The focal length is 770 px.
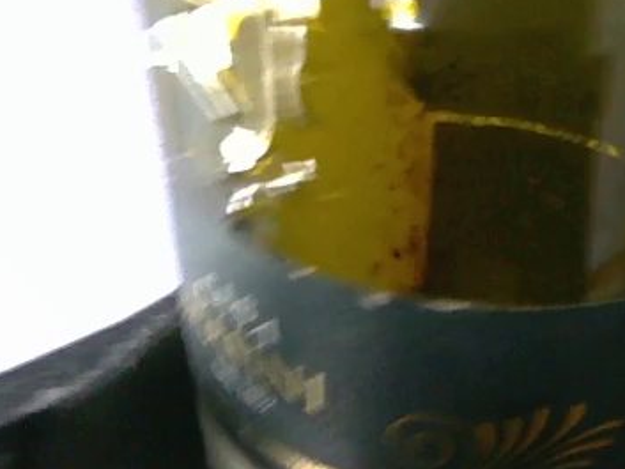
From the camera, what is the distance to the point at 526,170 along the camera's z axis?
63 millimetres

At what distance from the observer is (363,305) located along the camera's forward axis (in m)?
0.073

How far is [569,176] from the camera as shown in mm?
62

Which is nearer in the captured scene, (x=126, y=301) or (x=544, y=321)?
(x=544, y=321)

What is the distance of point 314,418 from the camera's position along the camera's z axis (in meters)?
0.081

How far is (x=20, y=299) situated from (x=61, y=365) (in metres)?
0.548

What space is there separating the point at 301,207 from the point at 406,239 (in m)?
0.010

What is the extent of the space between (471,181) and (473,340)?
1.6cm

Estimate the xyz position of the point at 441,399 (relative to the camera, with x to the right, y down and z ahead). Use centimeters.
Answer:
(1.3, 1.6, 7.4)

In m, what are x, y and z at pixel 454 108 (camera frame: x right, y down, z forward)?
(0.012, -0.010, 0.062)

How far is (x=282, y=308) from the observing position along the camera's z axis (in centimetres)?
7.8

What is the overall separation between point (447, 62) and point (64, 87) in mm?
644

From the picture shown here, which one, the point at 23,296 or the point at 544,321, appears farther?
the point at 23,296

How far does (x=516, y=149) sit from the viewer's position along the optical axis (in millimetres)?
62

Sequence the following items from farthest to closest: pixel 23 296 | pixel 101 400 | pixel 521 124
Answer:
pixel 23 296
pixel 101 400
pixel 521 124

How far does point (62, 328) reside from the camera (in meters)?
0.625

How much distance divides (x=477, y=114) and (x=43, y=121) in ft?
2.092

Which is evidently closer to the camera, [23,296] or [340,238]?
[340,238]

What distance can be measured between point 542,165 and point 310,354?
30mm

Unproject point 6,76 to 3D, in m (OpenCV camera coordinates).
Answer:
(-0.236, -0.126, 0.658)

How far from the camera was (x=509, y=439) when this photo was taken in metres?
0.074

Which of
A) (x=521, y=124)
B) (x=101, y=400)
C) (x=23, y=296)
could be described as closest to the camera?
(x=521, y=124)

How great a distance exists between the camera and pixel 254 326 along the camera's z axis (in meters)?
0.082
